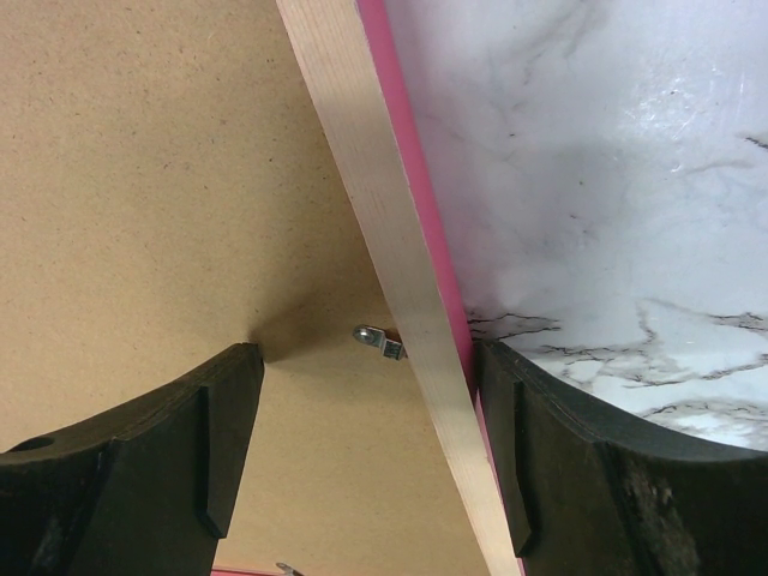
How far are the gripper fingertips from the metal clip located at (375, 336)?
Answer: 0.7 cm
